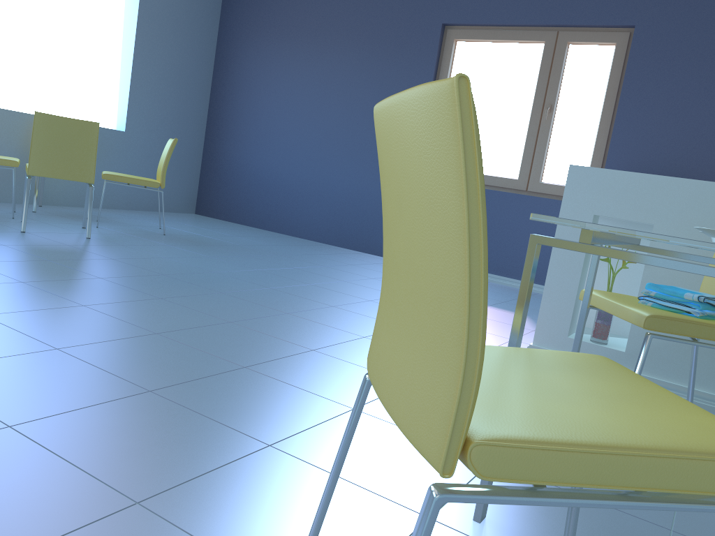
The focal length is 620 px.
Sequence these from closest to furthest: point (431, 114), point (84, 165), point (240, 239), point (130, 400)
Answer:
point (431, 114)
point (130, 400)
point (84, 165)
point (240, 239)

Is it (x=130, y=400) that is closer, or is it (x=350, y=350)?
(x=130, y=400)

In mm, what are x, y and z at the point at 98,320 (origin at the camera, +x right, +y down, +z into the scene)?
(-872, 177, 2082)

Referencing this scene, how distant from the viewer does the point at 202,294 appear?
2.73 metres

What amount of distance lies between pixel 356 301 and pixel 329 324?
2.06 feet

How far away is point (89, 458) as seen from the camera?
117 centimetres

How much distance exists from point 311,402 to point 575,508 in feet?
2.59

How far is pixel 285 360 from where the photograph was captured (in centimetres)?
198

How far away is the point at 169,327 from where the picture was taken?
2.14 meters

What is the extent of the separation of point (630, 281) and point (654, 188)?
0.52 m

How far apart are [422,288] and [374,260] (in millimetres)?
4383

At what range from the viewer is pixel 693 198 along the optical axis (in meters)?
2.22

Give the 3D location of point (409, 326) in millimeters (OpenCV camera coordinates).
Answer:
(58, 66, 691)

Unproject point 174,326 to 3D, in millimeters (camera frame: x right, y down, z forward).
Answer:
(-637, 206, 2159)

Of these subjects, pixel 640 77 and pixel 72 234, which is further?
pixel 640 77

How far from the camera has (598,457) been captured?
61 centimetres

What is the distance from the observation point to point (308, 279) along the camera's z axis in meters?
3.60

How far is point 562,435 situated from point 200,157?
6.24m

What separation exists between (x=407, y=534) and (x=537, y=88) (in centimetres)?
424

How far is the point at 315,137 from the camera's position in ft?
18.7

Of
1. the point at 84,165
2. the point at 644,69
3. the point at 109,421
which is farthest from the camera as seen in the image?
the point at 644,69

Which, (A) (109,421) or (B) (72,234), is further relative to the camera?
(B) (72,234)

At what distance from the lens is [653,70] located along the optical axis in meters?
4.25
